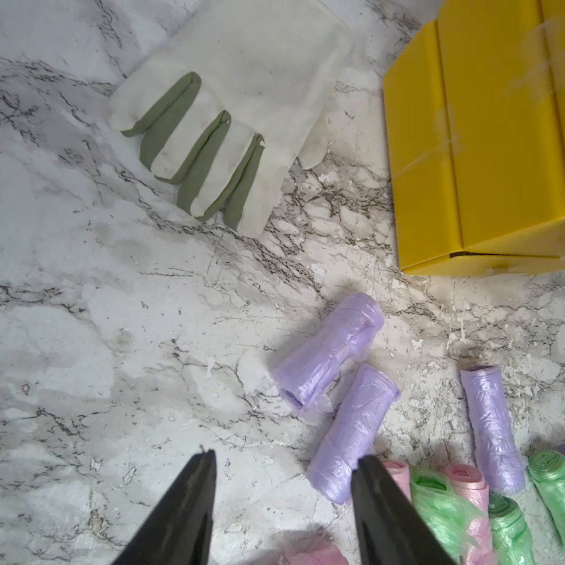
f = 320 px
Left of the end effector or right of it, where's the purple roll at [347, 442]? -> Right
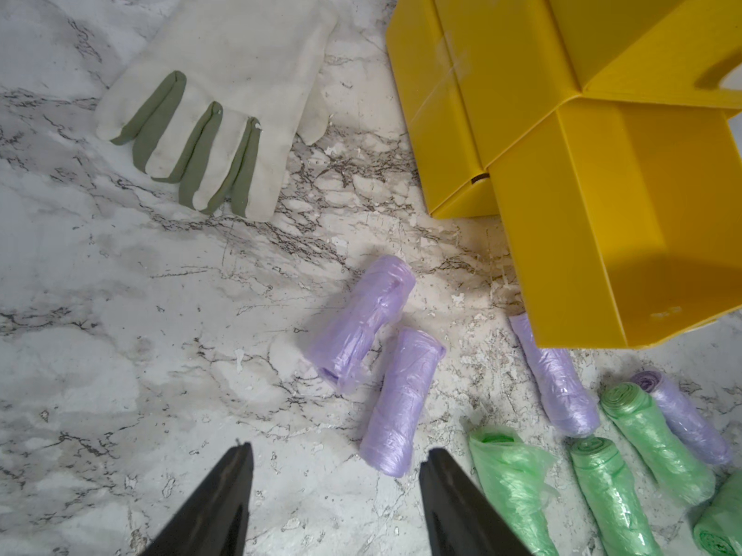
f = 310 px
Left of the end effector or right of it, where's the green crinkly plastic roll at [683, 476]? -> Right
